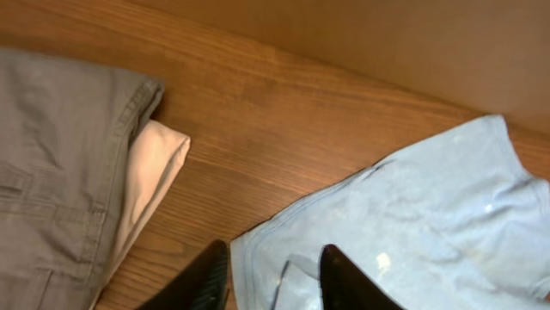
Measure how far the fabric near <436, 219> is from the gripper's fingertips.
roughly 28.2cm

